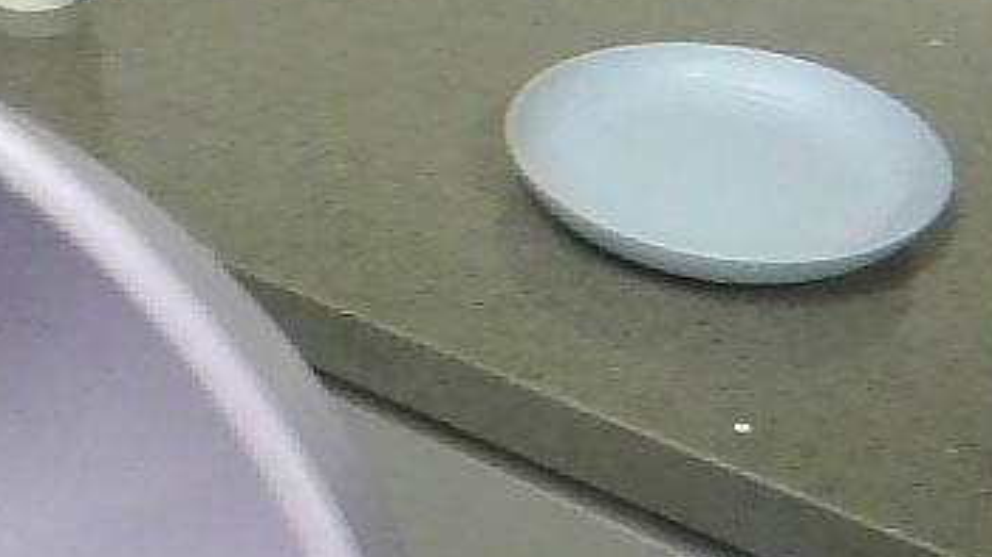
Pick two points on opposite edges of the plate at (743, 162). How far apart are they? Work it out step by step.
Physical span ≈ 22.5 cm
Edge pixels: (515, 162), (951, 162)
Apparent span = 951 − 515 = 436 px
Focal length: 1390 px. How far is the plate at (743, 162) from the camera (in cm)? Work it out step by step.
Distance from the camera = focal length × physical span ÷ apparent span = 1390 × 22.5 ÷ 436 = 71.7 cm
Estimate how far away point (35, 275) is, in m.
0.140
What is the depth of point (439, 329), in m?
0.625
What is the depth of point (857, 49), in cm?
88.0
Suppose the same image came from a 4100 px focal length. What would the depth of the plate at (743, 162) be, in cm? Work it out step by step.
Distance from the camera = focal length × physical span ÷ apparent span = 4100 × 22.5 ÷ 436 = 211.6 cm
